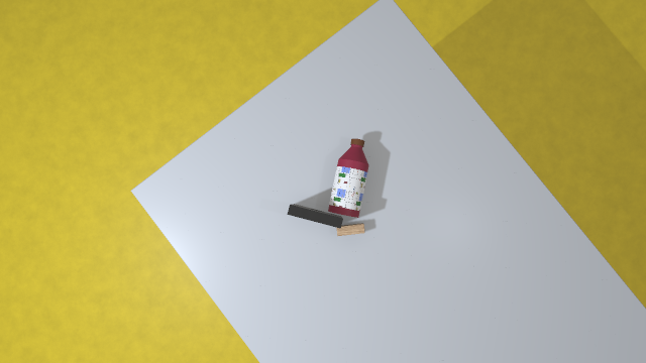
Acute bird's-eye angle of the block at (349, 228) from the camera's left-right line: 7 degrees
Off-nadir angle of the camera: 3 degrees
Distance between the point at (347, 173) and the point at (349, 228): 13 centimetres
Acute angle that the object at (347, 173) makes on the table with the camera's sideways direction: 78 degrees
